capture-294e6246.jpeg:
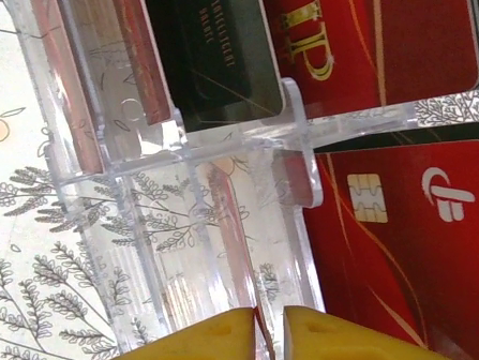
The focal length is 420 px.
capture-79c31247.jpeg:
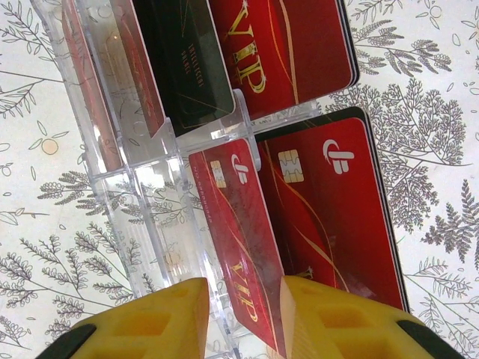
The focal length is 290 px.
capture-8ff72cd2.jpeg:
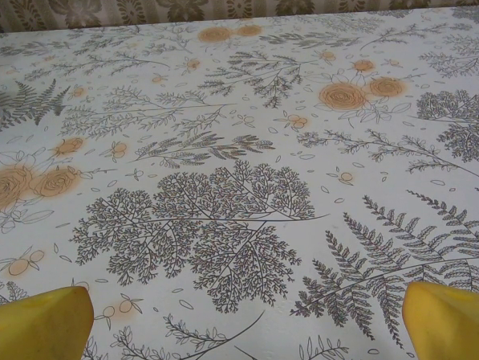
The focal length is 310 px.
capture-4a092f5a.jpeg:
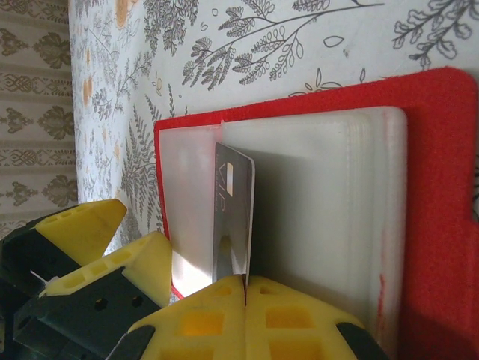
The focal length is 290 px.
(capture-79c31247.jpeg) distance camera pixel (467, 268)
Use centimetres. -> I'd estimate 21.5 centimeters.
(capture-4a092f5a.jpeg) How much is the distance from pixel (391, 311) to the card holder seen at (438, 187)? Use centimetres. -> It comes to 3.1 centimeters.
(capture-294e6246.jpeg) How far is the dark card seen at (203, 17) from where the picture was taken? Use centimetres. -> It's roughly 9.8 centimeters from the lens.
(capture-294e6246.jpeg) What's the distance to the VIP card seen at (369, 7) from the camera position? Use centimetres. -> The VIP card seen at (369, 7) sits about 7.5 centimeters away.
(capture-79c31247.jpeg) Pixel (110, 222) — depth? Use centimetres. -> Roughly 17.9 centimeters from the viewpoint.
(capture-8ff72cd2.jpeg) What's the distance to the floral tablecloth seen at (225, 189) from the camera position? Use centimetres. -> It's 21.6 centimeters away.
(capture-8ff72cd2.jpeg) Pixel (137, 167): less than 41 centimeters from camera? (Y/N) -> Y
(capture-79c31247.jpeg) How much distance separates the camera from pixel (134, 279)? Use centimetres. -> I'd estimate 18.4 centimeters.
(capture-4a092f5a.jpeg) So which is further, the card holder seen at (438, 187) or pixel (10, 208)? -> The more distant is pixel (10, 208).
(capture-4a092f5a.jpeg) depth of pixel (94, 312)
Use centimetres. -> Around 13.1 centimeters.
